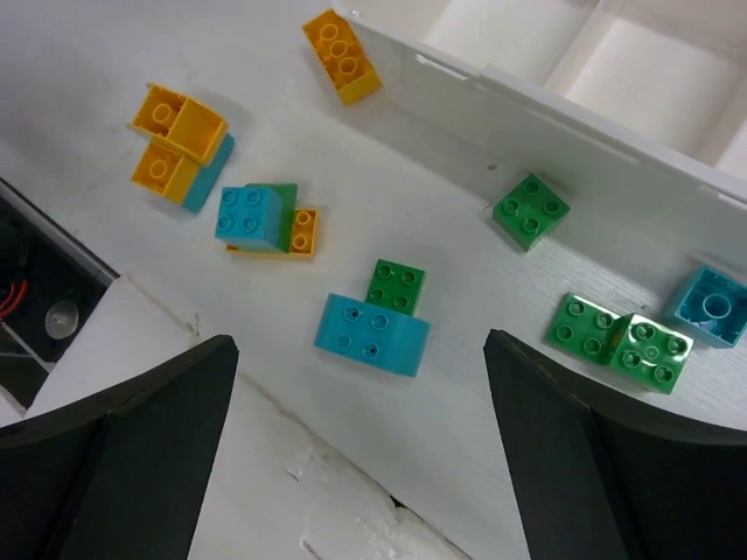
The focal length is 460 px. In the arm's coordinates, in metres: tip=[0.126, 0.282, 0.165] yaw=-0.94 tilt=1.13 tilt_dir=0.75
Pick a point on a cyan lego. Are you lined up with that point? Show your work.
Cyan lego: pixel (367, 333)
Where the gripper would land if lowered vertically: (413, 363)
Gap right in the picture ≈ -0.023 m
Gap up in the picture ≈ 0.017 m
Picture right, in the arm's axes = (cos(yaw), sin(yaw)) = (cos(-0.94), sin(-0.94)) = (0.590, -0.808)
Picture up, in the arm's axes = (-sin(yaw), cos(yaw)) = (0.808, 0.590)
Move = gap right × picture right + gap up × picture up = -0.023 × (0.590, -0.808) + 0.017 × (0.808, 0.590) = (0.000, 0.029) m
Target = tip + move = (0.126, 0.282) + (0.000, 0.029) = (0.126, 0.311) m
Distance to move = √(0.000² + 0.029²) = 0.029 m
Lined up (within 0.02 m)? 0.029 ≥ 0.02, so no
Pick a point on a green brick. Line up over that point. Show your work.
Green brick: pixel (532, 209)
Where the gripper would land if lowered vertically: (413, 363)
Gap right in the picture ≈ 0.071 m
Gap up in the picture ≈ 0.088 m
Picture right, in the arm's axes = (cos(yaw), sin(yaw)) = (cos(-0.94), sin(-0.94)) = (0.590, -0.808)
Picture up, in the arm's axes = (-sin(yaw), cos(yaw)) = (0.808, 0.590)
Move = gap right × picture right + gap up × picture up = 0.071 × (0.590, -0.808) + 0.088 × (0.808, 0.590) = (0.113, -0.005) m
Target = tip + move = (0.126, 0.282) + (0.113, -0.005) = (0.239, 0.277) m
Distance to move = √(0.113² + (-0.005)²) = 0.113 m
Lined up to begin with (within 0.02 m)? 0.113 ≥ 0.02, so no
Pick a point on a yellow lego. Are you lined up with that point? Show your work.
Yellow lego: pixel (177, 121)
Where the gripper would land if lowered vertically: (413, 363)
Gap right in the picture ≈ -0.139 m
Gap up in the picture ≈ 0.150 m
Picture right, in the arm's axes = (cos(yaw), sin(yaw)) = (cos(-0.94), sin(-0.94)) = (0.590, -0.808)
Picture up, in the arm's axes = (-sin(yaw), cos(yaw)) = (0.808, 0.590)
Move = gap right × picture right + gap up × picture up = -0.139 × (0.590, -0.808) + 0.150 × (0.808, 0.590) = (0.039, 0.201) m
Target = tip + move = (0.126, 0.282) + (0.039, 0.201) = (0.165, 0.483) m
Distance to move = √(0.039² + 0.201²) = 0.205 m
Lined up (within 0.02 m)? 0.205 ≥ 0.02, so no
